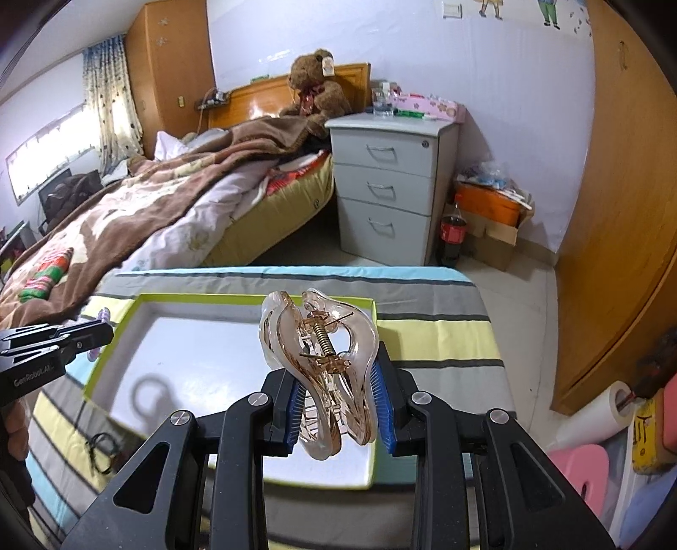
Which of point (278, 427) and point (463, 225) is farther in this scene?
point (463, 225)

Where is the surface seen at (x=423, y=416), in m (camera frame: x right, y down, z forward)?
(0.026, 0.039, 0.067)

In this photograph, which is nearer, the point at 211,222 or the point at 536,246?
the point at 211,222

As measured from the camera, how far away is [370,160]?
81.0cm

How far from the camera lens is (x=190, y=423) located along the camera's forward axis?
6.0 cm

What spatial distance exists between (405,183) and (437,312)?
67.3cm

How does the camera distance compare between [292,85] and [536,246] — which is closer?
[292,85]

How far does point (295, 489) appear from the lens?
0.136m

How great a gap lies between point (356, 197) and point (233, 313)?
2.600 ft

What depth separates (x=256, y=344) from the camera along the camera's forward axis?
229 millimetres

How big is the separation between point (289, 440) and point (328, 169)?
98.5cm

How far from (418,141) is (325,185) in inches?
15.29

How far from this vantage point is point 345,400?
0.095 m

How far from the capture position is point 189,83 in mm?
1348

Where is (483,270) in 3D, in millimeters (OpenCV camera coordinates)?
(631, -57, 994)

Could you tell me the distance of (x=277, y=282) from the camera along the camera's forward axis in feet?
0.953

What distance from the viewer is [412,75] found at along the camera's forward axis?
0.872m
